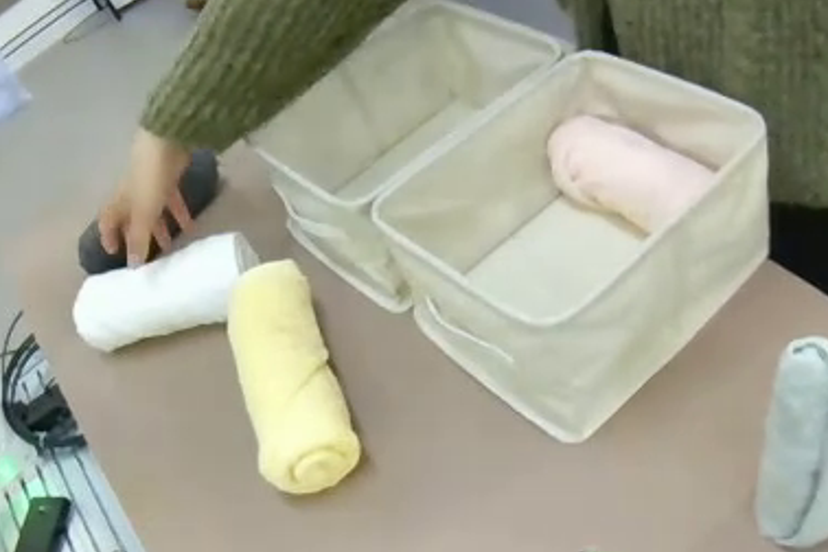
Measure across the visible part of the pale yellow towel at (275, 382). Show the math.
Real size: about 7.6 cm
Endpoints: (244, 393), (328, 366)
Size in the image = sqrt((328 - 244)^2 + (393 - 366)^2) = 88 px
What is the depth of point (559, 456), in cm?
61.7
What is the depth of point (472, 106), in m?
0.904
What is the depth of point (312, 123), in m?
0.844
